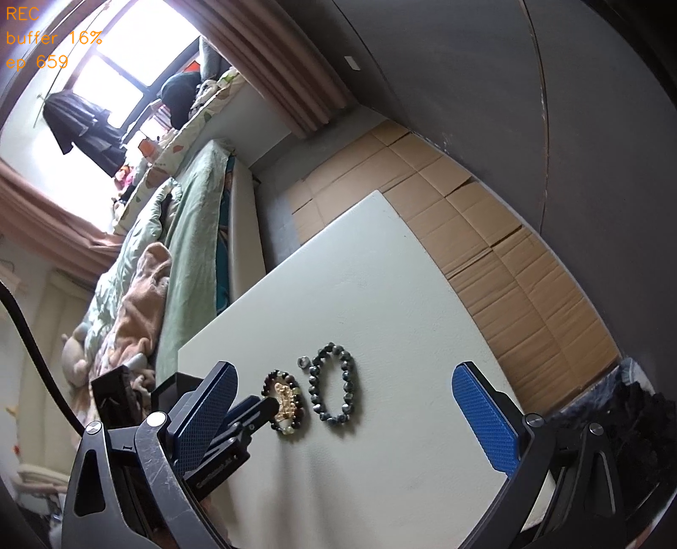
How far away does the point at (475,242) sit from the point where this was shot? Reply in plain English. Around 0.653m.
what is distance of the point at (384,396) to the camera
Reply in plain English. 0.197m.
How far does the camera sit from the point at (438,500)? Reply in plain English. I'd estimate 0.134m.
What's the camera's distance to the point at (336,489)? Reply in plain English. The point at (336,489) sits about 0.178m away.
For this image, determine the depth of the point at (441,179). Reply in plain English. The depth is 0.803m.
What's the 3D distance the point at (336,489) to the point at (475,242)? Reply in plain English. Estimated: 0.680m.
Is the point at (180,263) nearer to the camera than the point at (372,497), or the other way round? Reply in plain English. Pretty sure it's the point at (372,497).
